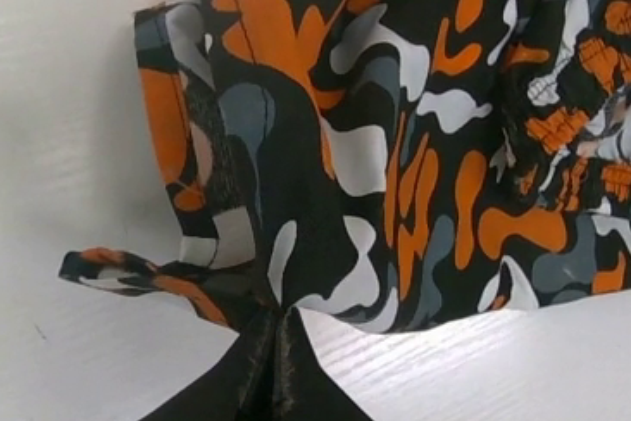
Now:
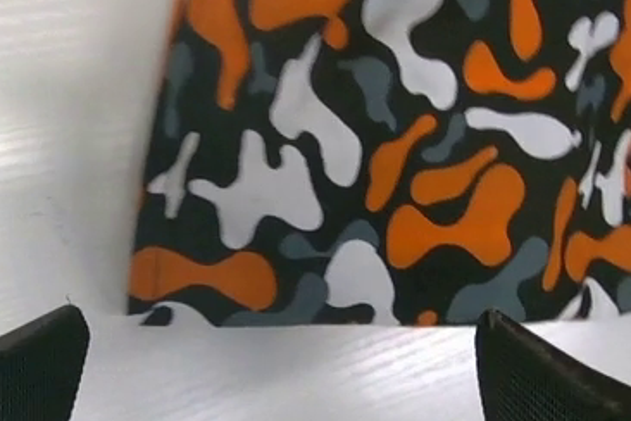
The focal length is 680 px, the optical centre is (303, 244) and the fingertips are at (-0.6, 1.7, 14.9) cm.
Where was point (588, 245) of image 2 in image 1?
[503, 221]
